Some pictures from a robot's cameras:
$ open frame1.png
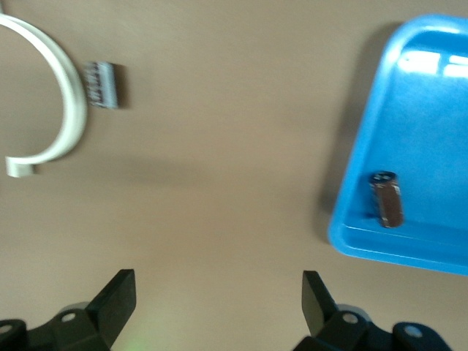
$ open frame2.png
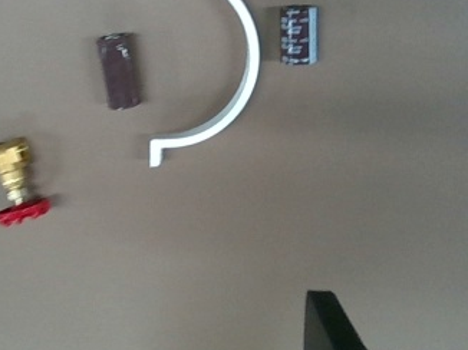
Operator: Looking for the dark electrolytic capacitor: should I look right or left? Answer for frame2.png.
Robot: Left.
